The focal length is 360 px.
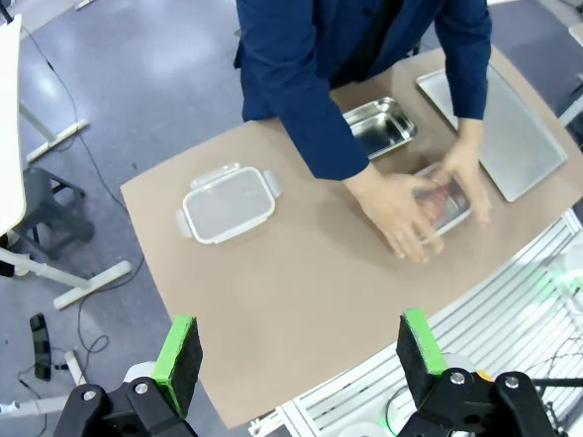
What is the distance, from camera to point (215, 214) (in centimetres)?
76.4

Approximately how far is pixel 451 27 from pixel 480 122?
20.5 cm

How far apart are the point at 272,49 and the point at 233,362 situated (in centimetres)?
57.5

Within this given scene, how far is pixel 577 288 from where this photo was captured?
2.541 feet

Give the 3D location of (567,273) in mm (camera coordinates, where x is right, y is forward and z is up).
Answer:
(799, 814, -157)

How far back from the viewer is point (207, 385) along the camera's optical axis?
649 mm

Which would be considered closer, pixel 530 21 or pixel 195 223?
pixel 195 223

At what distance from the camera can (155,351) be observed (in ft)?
5.073

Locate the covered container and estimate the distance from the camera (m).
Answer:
(443, 201), 0.729 m

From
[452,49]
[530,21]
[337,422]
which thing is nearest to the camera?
[452,49]

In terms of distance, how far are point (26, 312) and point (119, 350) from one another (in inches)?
26.02

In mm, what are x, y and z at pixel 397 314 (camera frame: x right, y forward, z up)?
(215, 691, -196)

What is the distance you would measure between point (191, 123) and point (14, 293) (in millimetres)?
1459

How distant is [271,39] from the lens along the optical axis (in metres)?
0.514

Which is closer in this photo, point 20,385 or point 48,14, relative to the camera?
point 20,385

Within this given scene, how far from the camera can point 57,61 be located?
2157mm

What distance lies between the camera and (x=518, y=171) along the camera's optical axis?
0.799 m

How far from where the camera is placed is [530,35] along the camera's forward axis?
223.4 cm
